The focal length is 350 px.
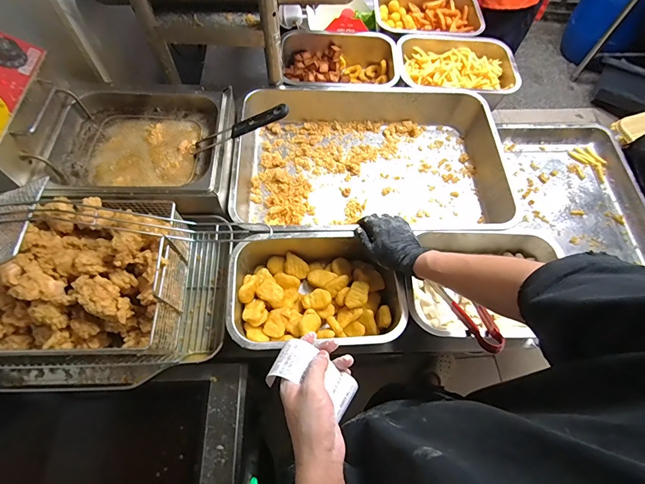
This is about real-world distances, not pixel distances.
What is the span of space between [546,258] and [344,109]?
0.590m

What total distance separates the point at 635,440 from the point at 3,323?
2.471 ft

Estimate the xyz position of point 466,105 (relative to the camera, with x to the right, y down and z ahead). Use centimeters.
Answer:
(35.5, -33.8, 86.7)

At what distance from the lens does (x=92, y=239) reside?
1.977 ft

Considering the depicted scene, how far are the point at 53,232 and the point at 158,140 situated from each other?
0.863 ft

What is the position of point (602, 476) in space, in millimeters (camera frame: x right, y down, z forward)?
(158, 133, 199)

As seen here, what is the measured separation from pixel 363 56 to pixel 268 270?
0.702 meters

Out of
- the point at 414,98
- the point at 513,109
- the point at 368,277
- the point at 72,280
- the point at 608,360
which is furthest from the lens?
the point at 513,109

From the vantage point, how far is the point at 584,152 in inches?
38.75

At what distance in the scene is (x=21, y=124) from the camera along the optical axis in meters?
0.600

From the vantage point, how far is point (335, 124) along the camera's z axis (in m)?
0.922

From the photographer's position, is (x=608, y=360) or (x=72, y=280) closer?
(x=608, y=360)

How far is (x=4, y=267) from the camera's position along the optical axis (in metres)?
0.511

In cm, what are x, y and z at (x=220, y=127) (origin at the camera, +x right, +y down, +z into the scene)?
(-20.6, -23.1, 70.9)

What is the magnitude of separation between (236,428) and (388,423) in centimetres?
30.4

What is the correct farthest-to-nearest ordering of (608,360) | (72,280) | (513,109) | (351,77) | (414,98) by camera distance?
1. (513,109)
2. (351,77)
3. (414,98)
4. (72,280)
5. (608,360)

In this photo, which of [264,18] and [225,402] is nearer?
[225,402]

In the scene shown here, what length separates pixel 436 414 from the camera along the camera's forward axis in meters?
0.399

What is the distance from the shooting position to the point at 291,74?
963 millimetres

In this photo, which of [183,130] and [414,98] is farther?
[414,98]

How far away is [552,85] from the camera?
2.255 metres

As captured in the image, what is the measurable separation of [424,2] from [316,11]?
0.359m

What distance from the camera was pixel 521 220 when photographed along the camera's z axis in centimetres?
89.3
